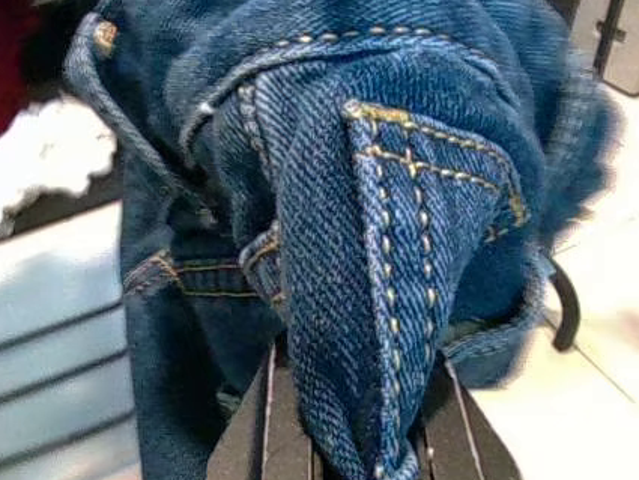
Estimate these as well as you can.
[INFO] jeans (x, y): x=379, y=274
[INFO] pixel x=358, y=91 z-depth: 0.080 m.
